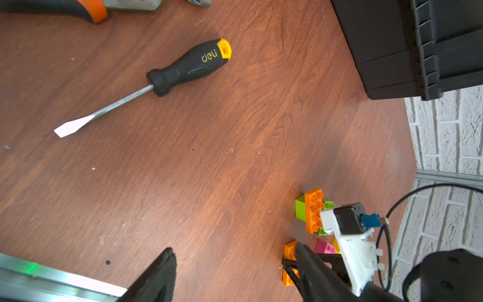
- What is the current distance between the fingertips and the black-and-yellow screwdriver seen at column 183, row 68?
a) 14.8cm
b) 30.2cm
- a
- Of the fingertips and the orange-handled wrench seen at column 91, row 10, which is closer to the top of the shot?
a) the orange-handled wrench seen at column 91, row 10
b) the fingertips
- a
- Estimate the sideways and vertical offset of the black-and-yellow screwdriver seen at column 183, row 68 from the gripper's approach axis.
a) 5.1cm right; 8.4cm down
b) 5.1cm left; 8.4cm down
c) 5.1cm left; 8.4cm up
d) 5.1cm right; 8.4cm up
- c
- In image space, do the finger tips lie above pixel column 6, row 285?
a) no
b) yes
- b
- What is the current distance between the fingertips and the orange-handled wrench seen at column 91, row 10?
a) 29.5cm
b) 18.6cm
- b
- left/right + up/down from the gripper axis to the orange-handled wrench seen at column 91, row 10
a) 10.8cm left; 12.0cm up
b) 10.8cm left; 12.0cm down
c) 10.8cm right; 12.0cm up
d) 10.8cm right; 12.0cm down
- a
